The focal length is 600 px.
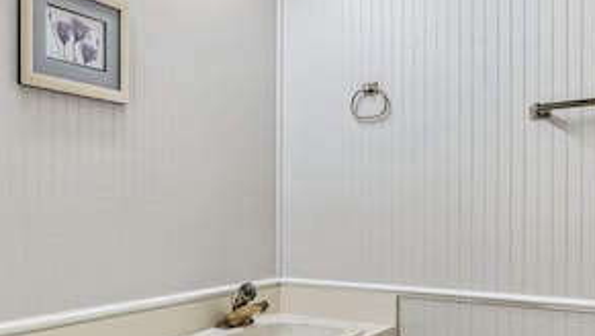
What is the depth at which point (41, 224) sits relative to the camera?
1.49 metres

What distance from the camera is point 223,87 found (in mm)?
2162

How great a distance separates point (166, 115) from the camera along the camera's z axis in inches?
74.9

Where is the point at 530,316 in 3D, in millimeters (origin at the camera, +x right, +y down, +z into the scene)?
(731, 472, 1925)

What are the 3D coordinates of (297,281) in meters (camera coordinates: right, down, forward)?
(-0.01, 0.45, 2.37)

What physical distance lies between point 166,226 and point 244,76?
0.69 m

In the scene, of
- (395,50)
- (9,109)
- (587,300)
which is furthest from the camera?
(395,50)

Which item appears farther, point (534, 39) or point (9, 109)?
point (534, 39)

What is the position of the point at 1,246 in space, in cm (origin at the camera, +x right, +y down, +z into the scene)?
(-71, 19, 139)

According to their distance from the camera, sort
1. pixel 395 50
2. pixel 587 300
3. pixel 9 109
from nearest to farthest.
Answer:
pixel 9 109
pixel 587 300
pixel 395 50

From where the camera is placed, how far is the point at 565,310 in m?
1.88

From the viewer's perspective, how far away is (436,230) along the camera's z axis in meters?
2.10

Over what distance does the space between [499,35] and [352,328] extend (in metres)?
1.09

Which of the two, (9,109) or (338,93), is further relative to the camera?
(338,93)

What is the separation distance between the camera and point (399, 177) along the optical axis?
218 centimetres

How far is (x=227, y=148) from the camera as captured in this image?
216 cm

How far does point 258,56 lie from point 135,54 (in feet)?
2.14

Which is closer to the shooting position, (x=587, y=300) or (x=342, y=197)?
(x=587, y=300)

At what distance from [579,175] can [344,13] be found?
101 cm

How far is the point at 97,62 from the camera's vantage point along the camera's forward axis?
1.65m

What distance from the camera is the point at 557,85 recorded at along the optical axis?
1.94m

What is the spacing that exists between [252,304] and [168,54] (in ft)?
2.97

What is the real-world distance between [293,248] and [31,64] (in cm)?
127
